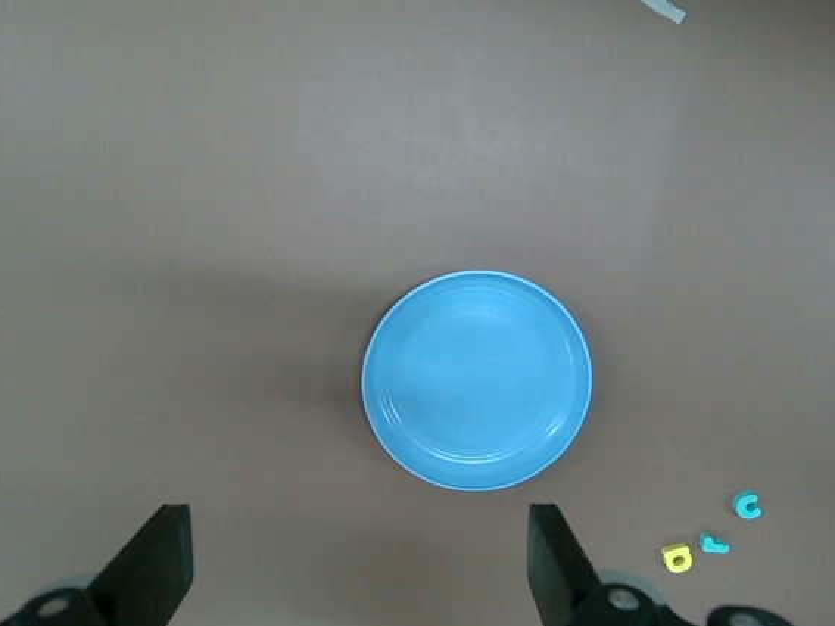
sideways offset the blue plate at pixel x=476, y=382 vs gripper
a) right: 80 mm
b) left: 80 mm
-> a) right: 80 mm
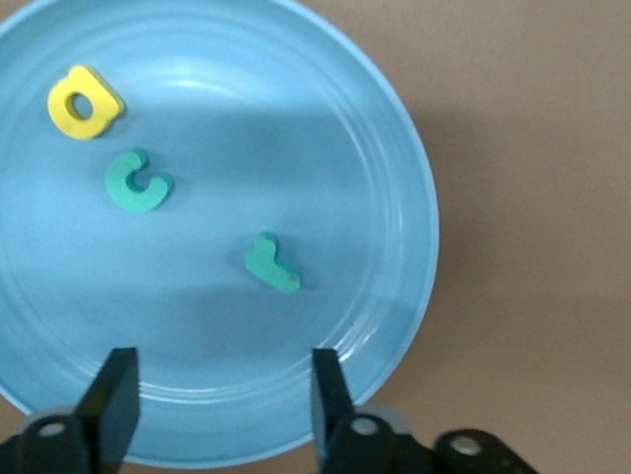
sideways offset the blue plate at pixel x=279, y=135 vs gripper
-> right: 19 mm
